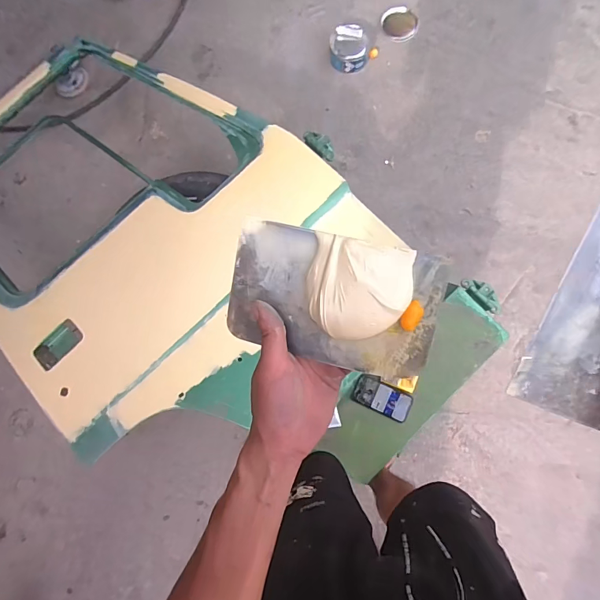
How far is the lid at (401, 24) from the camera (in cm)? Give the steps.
Opposite edges: (380, 24), (418, 24)
Actual size across the view ~ 15.3 cm
Size in the image = 418 - 380 = 38 px
Focal length ~ 380 px
Depth = focal length * actual size / size in the image = 380 * 15.3 / 38 = 153.0 cm
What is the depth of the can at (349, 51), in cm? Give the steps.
Opposite edges: (349, 23), (349, 73)
Actual size across the view ~ 19.2 cm
Size in the image = 73 - 23 = 50 px
Depth = focal length * actual size / size in the image = 380 * 19.2 / 50 = 145.9 cm
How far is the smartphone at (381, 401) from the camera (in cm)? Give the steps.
Opposite edges: (355, 383), (410, 410)
Actual size across the view ~ 15.7 cm
Size in the image = sqrt((410 - 355)**2 + (410 - 383)**2) = 61 px
Depth = focal length * actual size / size in the image = 380 * 15.7 / 61 = 97.8 cm
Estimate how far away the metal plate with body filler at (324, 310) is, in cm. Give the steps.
Opposite edges: (233, 275), (435, 323)
Actual size across the view ~ 16.7 cm
Size in the image = sqrt((435 - 233)**2 + (323 - 275)**2) = 208 px
Depth = focal length * actual size / size in the image = 380 * 16.7 / 208 = 30.5 cm
